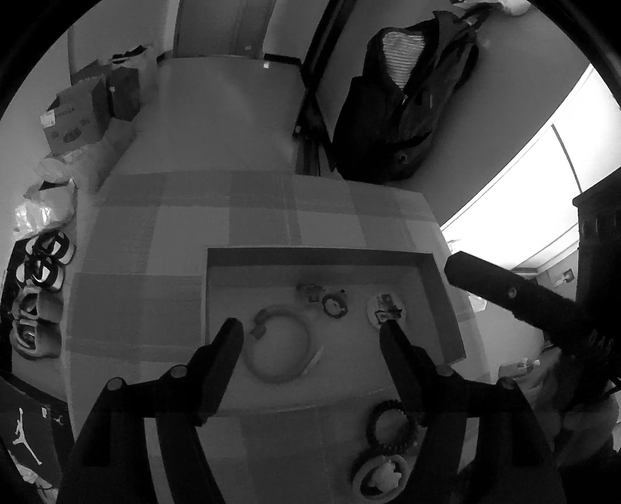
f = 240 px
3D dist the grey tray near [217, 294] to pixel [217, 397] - 11.3cm
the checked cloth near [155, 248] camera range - 17.8cm
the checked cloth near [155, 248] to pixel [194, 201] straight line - 6.3cm
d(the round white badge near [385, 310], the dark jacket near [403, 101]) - 38.1cm
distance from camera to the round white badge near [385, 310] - 21.3cm
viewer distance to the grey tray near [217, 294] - 17.6cm
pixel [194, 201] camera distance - 21.3cm
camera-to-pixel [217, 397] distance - 7.2cm
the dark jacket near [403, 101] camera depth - 34.1cm
